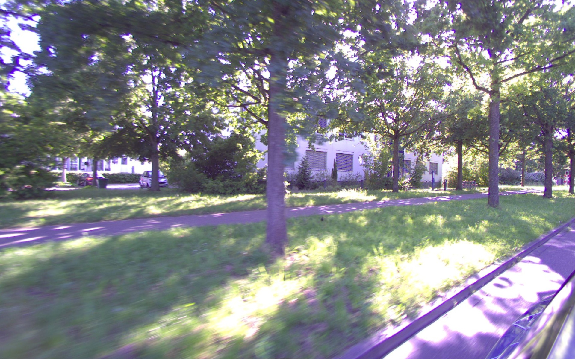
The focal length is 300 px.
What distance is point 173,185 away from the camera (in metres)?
18.1

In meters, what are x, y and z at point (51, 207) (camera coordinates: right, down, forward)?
(-6.99, 0.91, 8.98)

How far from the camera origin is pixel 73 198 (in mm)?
11811

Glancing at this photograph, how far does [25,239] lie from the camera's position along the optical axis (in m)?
5.80

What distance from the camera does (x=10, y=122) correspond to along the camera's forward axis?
1069 centimetres

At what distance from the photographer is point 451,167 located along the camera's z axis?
134 feet

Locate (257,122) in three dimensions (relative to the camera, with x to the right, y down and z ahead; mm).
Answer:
(-1779, -3458, 19861)

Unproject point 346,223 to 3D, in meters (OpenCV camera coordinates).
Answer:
(1.70, 1.22, 8.00)

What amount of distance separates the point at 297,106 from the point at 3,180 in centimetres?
1203

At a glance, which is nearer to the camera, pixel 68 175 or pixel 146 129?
pixel 146 129

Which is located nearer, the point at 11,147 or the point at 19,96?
the point at 19,96

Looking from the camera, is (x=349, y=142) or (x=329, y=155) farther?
(x=349, y=142)

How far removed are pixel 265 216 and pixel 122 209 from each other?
4.43m

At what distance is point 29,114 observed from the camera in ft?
40.2

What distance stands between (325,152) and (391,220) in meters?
20.4

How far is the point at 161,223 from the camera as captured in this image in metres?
7.72

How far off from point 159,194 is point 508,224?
1378 cm

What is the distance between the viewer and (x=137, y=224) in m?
7.55

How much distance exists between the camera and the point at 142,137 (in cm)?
1736

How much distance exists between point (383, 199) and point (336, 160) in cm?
1242

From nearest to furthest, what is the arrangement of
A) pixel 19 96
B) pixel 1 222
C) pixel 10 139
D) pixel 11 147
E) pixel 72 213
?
1. pixel 1 222
2. pixel 72 213
3. pixel 19 96
4. pixel 11 147
5. pixel 10 139

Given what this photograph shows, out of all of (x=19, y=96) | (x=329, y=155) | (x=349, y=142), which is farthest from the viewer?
(x=349, y=142)

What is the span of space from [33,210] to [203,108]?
227 inches
